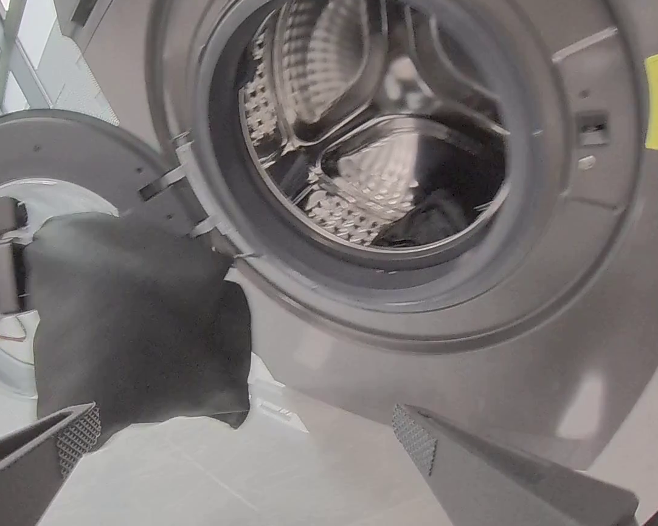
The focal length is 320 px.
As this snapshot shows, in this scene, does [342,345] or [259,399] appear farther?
[259,399]

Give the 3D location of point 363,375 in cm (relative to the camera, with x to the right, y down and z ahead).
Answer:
(5.3, 16.0, 45.1)

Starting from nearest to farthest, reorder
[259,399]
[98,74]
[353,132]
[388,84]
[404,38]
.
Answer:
1. [98,74]
2. [404,38]
3. [388,84]
4. [353,132]
5. [259,399]

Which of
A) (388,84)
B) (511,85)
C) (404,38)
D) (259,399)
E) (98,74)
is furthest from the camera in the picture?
(259,399)

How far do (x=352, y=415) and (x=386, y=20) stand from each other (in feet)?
2.135

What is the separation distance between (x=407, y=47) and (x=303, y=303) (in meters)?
0.392

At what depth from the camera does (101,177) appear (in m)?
0.287

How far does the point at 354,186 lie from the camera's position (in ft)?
2.026

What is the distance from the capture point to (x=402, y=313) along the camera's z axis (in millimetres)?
341

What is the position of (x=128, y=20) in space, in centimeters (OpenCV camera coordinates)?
(-19.2, -25.9, 22.8)

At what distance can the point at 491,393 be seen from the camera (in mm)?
344

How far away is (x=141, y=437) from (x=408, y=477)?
0.598 m

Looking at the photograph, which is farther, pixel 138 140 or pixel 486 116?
pixel 486 116

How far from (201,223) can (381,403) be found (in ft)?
1.238

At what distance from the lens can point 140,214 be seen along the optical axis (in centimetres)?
32.1

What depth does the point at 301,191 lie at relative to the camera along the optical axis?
1.951 feet

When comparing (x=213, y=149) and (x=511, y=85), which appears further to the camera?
(x=213, y=149)

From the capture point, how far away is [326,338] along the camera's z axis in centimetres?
43.5

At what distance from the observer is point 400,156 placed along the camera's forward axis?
54.0 cm

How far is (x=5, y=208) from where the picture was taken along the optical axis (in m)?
0.154

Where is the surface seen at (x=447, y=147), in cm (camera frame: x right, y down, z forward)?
(19.4, -17.8, 48.8)

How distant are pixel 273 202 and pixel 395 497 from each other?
1.557 ft

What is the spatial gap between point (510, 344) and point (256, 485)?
0.473 metres
